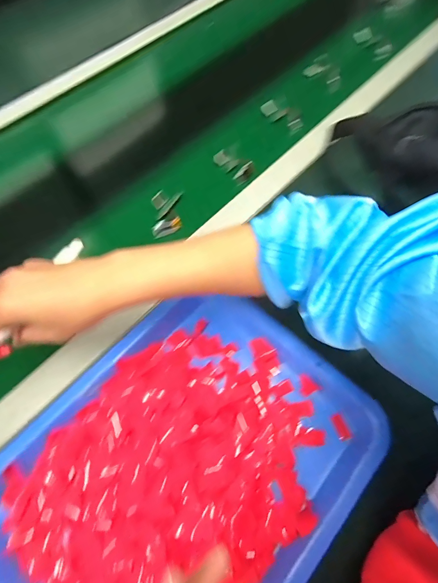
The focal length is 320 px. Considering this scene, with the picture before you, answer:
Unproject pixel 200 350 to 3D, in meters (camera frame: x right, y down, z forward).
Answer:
(-0.021, 0.066, 0.361)

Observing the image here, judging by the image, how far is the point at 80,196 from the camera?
1353 millimetres

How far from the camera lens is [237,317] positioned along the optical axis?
0.371 m

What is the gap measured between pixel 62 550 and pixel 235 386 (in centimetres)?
20.6

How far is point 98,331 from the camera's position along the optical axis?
415mm

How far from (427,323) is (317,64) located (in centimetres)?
61.0

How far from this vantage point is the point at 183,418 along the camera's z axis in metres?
0.314

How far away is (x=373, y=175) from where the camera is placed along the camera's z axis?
1.475ft

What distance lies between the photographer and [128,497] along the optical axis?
0.293 m

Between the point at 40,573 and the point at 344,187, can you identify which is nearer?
the point at 40,573

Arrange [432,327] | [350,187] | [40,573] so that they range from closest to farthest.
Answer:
1. [432,327]
2. [40,573]
3. [350,187]

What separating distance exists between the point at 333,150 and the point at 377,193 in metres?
0.089

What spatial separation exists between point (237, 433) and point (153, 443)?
0.080 metres

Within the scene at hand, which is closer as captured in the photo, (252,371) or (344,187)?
(252,371)

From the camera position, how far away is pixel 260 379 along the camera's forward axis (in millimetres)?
345

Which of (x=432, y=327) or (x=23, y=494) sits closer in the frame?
(x=432, y=327)

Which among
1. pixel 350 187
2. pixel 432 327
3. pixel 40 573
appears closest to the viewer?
pixel 432 327

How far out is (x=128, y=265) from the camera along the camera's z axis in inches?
10.95

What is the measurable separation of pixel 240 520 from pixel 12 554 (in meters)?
0.195

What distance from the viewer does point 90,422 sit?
0.319 m

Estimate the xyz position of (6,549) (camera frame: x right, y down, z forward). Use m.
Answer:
(-0.180, 0.220, 0.280)

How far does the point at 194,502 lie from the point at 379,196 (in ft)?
1.436

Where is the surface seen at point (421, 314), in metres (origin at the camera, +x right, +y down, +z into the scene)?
(0.109, 0.012, 0.169)
